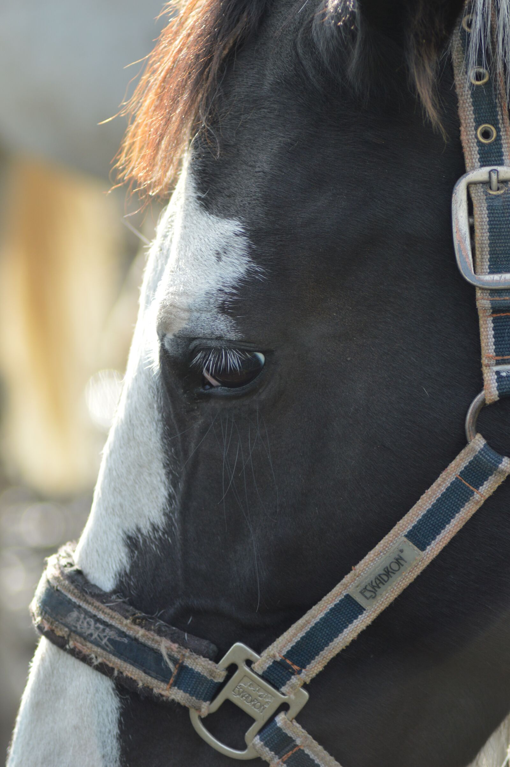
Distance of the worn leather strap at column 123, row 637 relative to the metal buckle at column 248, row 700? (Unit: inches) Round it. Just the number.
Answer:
3
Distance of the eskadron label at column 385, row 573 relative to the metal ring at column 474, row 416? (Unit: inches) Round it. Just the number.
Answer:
4
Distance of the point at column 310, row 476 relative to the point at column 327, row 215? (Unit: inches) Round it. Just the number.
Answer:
6
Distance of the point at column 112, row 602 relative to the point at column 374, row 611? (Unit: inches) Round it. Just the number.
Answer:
6
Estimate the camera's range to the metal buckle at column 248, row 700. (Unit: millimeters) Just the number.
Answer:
638
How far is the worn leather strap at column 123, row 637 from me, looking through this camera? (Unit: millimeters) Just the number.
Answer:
649
